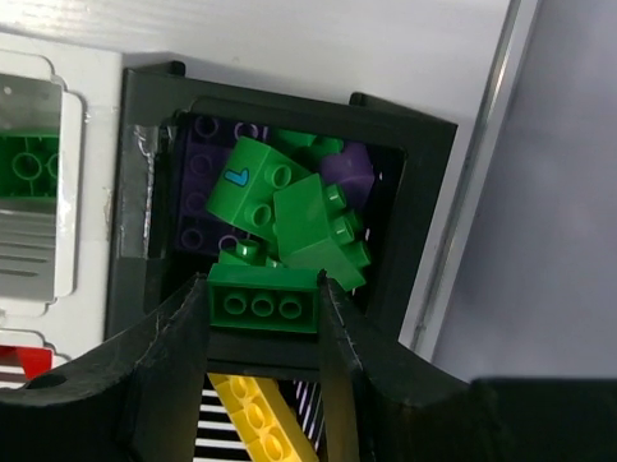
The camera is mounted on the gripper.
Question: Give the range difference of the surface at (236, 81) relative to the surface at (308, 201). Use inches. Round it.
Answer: 4

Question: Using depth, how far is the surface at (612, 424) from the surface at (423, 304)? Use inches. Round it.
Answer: 13

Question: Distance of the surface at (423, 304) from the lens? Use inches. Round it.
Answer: 14

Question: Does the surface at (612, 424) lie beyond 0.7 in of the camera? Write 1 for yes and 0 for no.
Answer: 1

